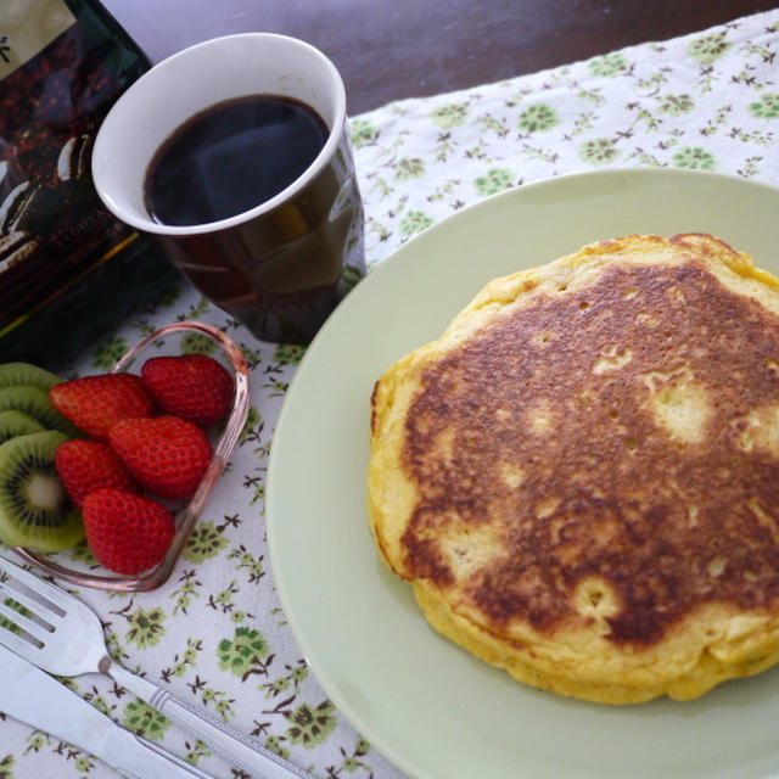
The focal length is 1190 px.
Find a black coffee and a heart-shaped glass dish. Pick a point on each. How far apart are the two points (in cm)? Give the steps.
Black coffee: at (233, 158), depth ~ 38.6 cm
Heart-shaped glass dish: at (206, 485), depth ~ 39.2 cm
Offset across the image ~ 10.6 cm
Depth offset = 39.2 - 38.6 = 0.6 cm
Distance = sqrt(offset across the image**2 + depth offset**2) = sqrt(10.6**2 + 0.6**2) = 10.6 cm
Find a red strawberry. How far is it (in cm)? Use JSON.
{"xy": [101, 401], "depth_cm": 39.5}
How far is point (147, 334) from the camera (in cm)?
44.4
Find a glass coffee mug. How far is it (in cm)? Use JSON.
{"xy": [270, 230], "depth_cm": 36.2}
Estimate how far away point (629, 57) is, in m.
0.468
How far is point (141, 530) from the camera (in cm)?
37.6
